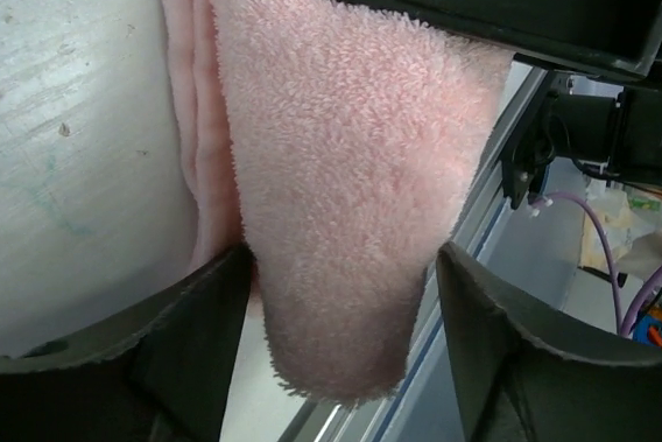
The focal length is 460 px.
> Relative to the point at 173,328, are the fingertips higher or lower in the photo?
In the photo, the fingertips appear higher than the point at 173,328.
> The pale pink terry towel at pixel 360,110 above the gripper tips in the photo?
Yes.
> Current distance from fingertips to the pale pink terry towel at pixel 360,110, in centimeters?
5.4 cm from the fingertips.
